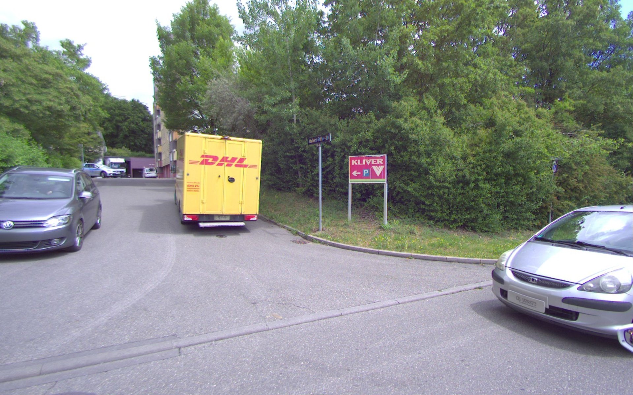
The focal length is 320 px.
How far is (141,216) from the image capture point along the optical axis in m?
10.8

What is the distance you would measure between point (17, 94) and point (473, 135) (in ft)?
54.7

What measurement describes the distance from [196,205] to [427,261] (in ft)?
19.5

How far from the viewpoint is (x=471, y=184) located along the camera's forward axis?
10012mm

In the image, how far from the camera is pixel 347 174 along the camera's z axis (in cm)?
1002

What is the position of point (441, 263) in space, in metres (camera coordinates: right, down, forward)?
(2.69, 1.35, 7.14)

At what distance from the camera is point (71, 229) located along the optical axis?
20.9 ft

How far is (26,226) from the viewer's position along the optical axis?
227 inches

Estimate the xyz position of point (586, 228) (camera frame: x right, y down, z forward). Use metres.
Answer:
(4.35, 0.45, 5.28)

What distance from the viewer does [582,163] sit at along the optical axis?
13.0 m

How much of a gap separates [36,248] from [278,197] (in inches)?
328

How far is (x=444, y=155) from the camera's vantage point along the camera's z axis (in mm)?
10417

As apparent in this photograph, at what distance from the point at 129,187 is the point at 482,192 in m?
18.8

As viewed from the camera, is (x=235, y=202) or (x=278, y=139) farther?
(x=278, y=139)

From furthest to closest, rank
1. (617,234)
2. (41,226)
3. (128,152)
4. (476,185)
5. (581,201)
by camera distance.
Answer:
(128,152), (581,201), (476,185), (41,226), (617,234)

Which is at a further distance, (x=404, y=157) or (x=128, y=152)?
(x=128, y=152)

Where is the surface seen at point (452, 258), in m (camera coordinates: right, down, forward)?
(3.11, 1.32, 7.57)

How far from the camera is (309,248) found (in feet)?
26.0

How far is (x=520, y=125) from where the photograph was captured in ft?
32.0

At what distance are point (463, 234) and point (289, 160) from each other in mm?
7160

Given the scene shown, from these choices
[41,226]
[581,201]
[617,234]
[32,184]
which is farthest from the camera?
[581,201]

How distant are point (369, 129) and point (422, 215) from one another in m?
3.17

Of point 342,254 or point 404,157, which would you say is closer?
point 342,254
